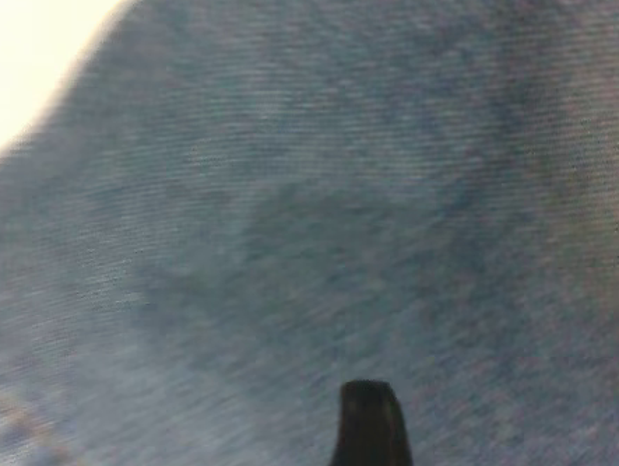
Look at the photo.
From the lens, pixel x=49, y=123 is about 17.4 centimeters away.
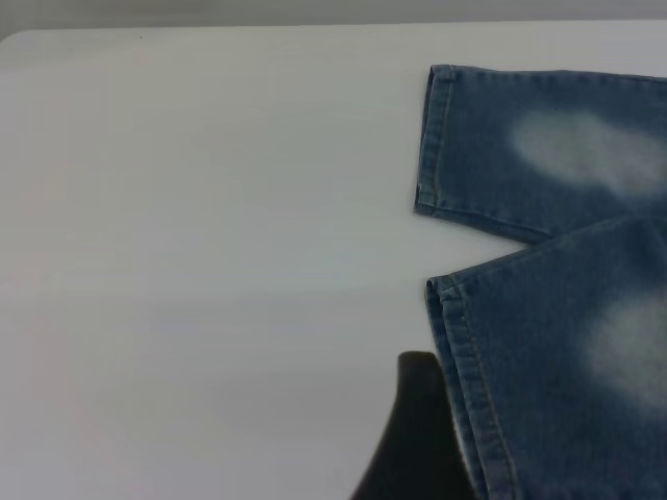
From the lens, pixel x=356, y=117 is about 62.1 centimeters away.
